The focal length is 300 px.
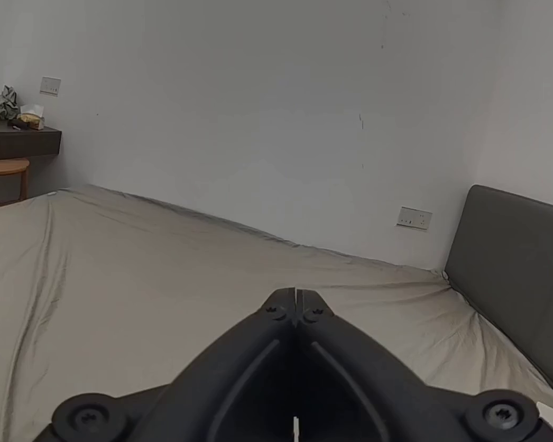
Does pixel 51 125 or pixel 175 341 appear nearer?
pixel 175 341

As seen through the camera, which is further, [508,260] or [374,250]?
[374,250]

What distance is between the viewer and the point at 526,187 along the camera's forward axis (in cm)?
98.1

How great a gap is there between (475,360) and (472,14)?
1644 millimetres

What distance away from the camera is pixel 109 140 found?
56.61 inches

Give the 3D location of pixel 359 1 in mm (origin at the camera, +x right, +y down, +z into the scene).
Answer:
(406, -1061, 1165)

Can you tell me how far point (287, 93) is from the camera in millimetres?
1317

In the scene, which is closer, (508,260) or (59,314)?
(59,314)

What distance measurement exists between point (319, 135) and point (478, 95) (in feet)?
2.95

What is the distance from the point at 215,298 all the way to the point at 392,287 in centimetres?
73.8

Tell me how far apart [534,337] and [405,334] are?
462 mm

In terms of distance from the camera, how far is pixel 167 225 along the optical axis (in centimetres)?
128.4

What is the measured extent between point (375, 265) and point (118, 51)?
174.5 centimetres

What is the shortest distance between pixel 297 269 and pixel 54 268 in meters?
0.86

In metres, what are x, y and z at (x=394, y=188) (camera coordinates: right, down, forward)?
(0.578, -0.148, 1.403)

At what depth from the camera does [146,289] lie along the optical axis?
2.633 feet

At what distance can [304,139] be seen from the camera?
1.37m

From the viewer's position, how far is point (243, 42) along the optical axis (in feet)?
4.14

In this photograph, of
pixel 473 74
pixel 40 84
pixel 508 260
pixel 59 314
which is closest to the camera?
pixel 59 314

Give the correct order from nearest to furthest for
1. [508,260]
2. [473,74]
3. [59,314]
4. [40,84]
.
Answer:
[59,314] < [508,260] < [473,74] < [40,84]

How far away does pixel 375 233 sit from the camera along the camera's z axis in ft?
4.83

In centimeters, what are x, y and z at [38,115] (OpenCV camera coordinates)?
(-135.6, -51.9, 128.0)

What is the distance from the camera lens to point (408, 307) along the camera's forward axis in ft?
3.42
